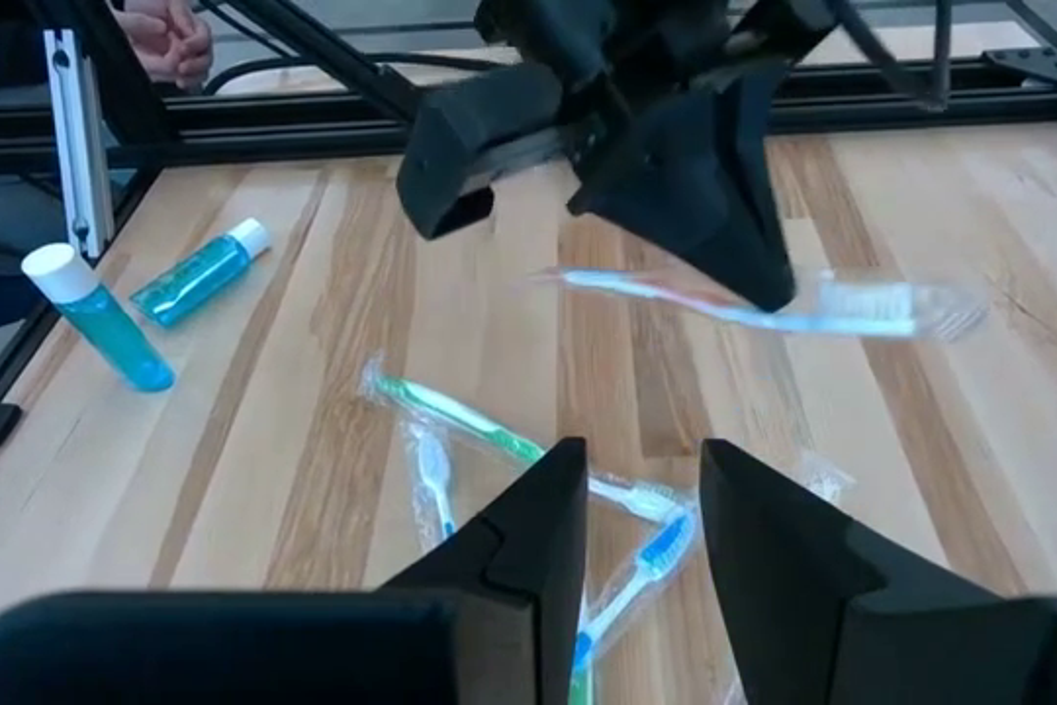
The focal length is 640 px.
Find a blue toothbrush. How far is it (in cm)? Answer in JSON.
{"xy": [664, 551], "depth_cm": 28.7}
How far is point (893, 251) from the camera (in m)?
0.411
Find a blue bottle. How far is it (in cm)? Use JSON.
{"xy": [55, 265], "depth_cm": 29.9}
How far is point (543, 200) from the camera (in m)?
0.458
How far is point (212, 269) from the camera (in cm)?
40.0
